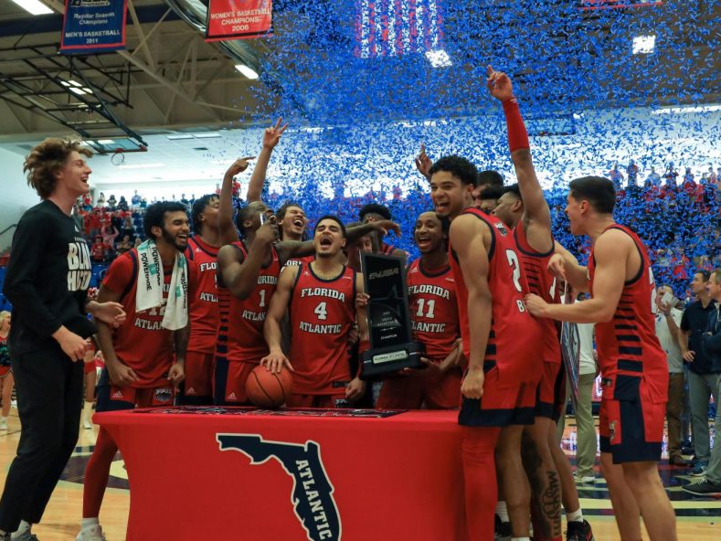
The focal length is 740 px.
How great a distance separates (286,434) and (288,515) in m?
0.39

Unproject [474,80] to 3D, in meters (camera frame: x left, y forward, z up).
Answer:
(-1.66, 10.77, 2.75)

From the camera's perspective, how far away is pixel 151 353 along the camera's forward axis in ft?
14.6

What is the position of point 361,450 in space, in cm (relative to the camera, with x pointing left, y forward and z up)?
(0, 346, -84)

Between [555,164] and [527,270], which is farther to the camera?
[555,164]

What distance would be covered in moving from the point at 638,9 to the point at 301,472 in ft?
29.1

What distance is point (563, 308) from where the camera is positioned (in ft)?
10.9

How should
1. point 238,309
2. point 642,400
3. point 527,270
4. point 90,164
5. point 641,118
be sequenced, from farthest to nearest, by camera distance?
point 90,164
point 641,118
point 238,309
point 527,270
point 642,400

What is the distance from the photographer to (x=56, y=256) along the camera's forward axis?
12.1 ft

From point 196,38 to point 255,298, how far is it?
473 inches

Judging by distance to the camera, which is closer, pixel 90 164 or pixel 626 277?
pixel 626 277

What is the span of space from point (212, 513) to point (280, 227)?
87.8 inches

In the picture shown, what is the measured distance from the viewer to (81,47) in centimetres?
1027

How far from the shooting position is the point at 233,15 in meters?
9.41

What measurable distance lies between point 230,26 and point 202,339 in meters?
5.73

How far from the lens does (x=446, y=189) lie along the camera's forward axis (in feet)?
12.6

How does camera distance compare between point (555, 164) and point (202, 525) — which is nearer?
point (202, 525)

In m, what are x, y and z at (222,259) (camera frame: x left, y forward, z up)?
(0.84, 4.55, 0.07)

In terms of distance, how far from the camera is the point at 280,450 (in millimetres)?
3546

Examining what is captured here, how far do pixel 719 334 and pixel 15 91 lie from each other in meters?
16.6

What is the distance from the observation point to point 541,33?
10308 millimetres

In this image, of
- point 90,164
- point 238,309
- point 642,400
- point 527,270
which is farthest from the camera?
point 90,164

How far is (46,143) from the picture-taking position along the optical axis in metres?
3.82
